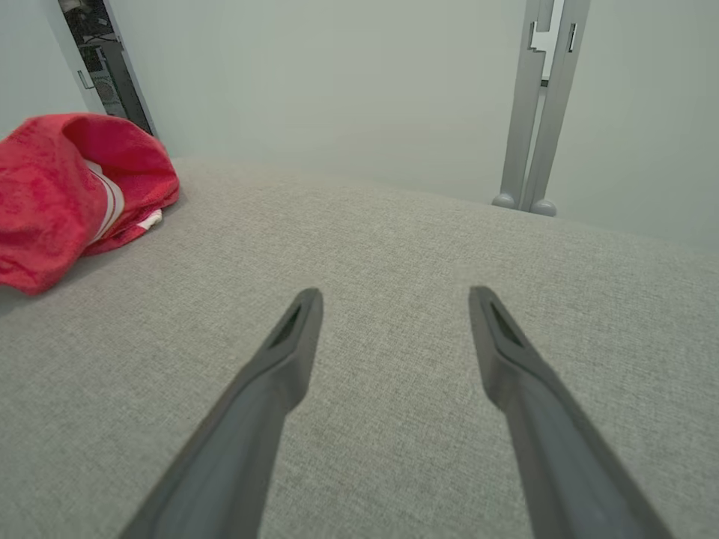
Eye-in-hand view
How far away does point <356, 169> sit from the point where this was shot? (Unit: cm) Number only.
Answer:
77.8
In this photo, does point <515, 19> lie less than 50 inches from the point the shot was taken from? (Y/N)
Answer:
Y
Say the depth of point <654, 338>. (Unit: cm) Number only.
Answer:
20.0
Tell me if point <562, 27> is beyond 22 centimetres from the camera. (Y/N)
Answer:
Y
